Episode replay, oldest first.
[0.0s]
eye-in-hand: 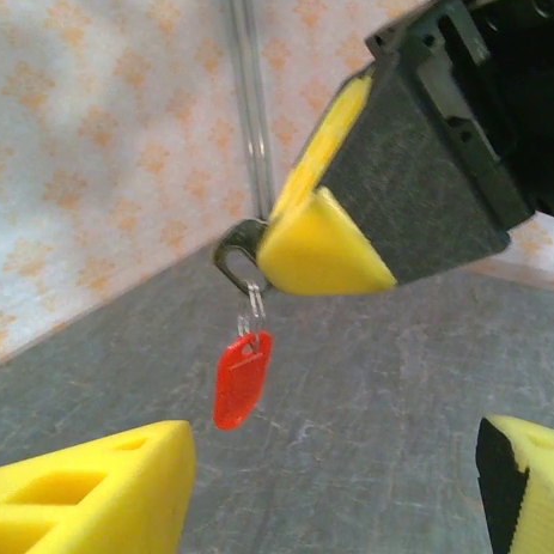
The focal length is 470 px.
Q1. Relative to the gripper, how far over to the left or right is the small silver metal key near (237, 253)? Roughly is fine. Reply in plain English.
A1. To line the gripper up with the small silver metal key near (237, 253), it needs to move 3 cm to the left.

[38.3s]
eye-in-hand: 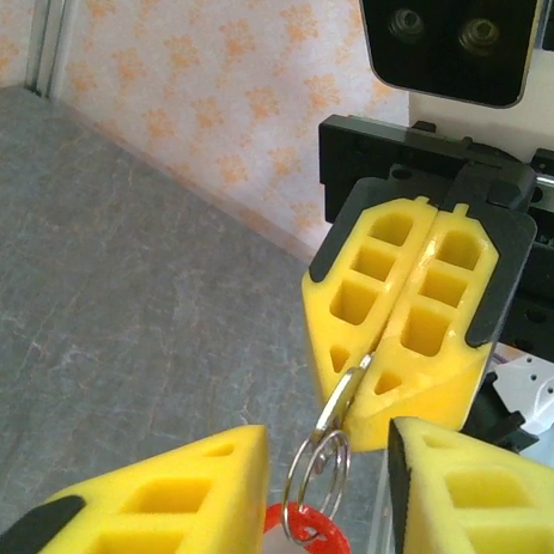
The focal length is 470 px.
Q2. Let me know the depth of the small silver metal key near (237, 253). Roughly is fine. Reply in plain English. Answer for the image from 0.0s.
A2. Seen from the camera, the small silver metal key near (237, 253) lies at a depth of 14 cm.

